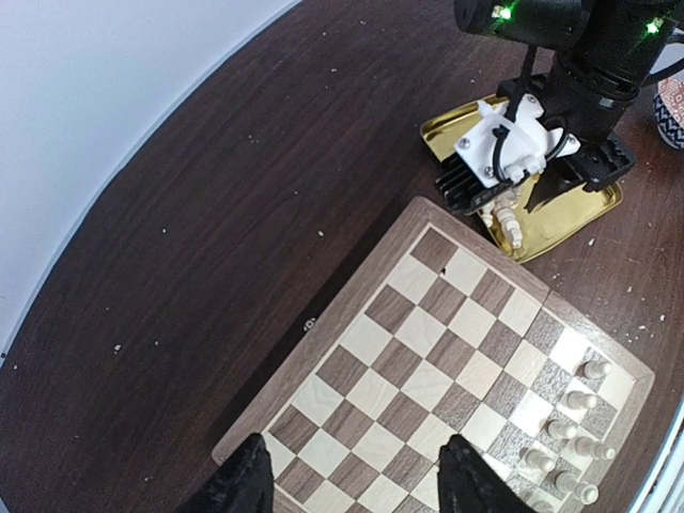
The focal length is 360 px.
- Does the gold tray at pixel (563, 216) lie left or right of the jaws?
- right
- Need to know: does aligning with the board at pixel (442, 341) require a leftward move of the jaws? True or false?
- false
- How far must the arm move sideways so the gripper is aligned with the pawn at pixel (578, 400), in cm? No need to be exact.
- right by 18 cm
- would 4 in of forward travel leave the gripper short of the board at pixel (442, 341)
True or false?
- true
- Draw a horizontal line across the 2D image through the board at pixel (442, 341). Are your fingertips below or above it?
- below
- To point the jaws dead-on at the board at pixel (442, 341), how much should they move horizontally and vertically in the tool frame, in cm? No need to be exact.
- right by 7 cm and down by 8 cm
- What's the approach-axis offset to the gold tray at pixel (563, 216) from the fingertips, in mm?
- ~251 mm
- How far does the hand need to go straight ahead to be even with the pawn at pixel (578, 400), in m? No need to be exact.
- ~0.11 m
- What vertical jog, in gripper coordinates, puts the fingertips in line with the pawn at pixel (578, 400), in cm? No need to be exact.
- down by 11 cm
